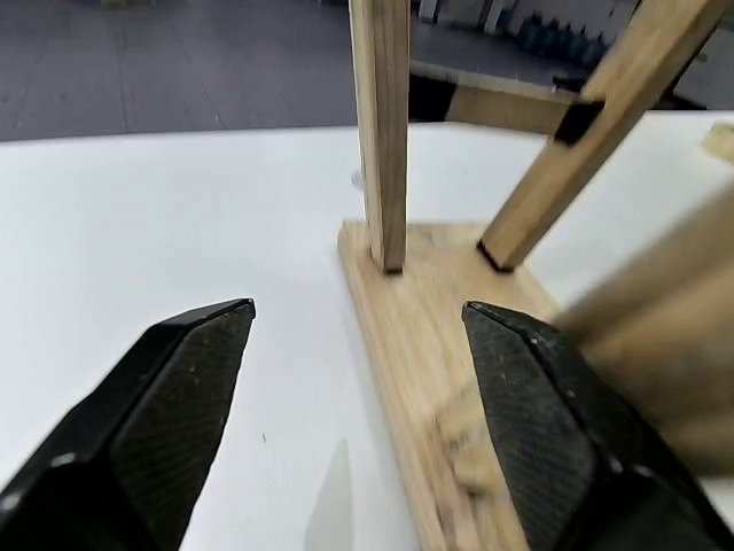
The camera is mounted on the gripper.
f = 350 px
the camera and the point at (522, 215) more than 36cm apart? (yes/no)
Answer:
no
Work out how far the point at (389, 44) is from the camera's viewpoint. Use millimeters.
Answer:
Its depth is about 140mm.
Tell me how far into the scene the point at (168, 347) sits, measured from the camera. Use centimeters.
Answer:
Close to 6.5cm.
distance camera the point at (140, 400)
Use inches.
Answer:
Close to 2.2in.
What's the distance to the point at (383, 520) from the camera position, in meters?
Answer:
Approximately 0.140m.
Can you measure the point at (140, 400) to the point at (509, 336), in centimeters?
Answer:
Best guess: 6.9cm.
